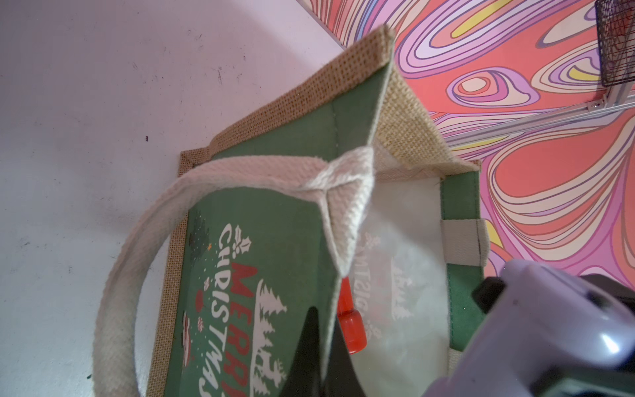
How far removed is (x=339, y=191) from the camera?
0.072 m

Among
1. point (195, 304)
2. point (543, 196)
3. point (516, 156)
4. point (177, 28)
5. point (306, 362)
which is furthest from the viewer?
point (516, 156)

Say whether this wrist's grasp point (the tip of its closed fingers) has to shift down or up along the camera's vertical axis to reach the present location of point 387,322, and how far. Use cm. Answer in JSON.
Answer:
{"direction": "down", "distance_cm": 8.3}

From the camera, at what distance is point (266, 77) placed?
0.345 metres

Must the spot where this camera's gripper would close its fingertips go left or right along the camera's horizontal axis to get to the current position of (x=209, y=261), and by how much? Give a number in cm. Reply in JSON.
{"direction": "left", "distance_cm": 7.5}

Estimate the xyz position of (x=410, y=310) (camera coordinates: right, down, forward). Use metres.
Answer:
(0.102, 0.118, 0.242)

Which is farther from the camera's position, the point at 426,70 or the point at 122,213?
the point at 426,70

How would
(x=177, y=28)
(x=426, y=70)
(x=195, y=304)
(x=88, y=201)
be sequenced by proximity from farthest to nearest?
(x=426, y=70) > (x=177, y=28) > (x=88, y=201) > (x=195, y=304)

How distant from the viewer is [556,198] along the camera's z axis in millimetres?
632

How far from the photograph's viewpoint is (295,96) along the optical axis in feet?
0.330

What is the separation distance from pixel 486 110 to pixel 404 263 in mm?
683

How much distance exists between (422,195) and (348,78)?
19.0cm

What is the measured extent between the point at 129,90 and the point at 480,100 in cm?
80.7

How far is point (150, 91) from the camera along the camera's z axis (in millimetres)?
235

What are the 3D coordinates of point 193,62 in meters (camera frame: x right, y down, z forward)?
(-0.150, -0.151, 0.269)

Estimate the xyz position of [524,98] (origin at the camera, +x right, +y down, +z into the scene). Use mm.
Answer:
(581, -255, 620)

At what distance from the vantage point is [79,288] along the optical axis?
0.185 metres

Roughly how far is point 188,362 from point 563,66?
86.8 centimetres

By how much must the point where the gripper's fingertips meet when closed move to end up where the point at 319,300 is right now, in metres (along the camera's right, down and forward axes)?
(0.001, -0.014, -0.013)

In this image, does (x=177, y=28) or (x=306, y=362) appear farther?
(x=177, y=28)

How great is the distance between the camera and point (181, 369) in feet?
0.597

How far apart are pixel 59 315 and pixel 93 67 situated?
202 mm

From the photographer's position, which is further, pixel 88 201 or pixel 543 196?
pixel 543 196

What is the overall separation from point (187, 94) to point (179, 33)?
0.069 metres

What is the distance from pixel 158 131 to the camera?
23.6 centimetres

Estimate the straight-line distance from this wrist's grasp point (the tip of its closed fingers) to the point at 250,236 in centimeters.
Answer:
5.6

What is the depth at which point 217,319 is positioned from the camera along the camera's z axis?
13.7 centimetres
